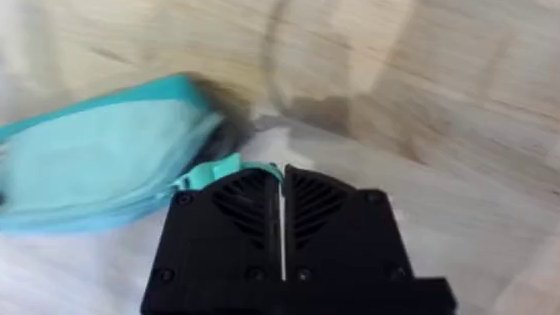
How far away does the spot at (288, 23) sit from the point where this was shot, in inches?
Roughly 9.1 inches.
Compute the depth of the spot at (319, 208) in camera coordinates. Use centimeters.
Roughly 14.8 centimeters.
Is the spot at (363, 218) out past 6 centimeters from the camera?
Yes.
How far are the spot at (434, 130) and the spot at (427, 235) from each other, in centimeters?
Roughly 7.9 centimeters.
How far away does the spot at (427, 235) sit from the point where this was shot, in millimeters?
Roughly 267 millimeters.
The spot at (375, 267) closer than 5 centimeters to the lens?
No.
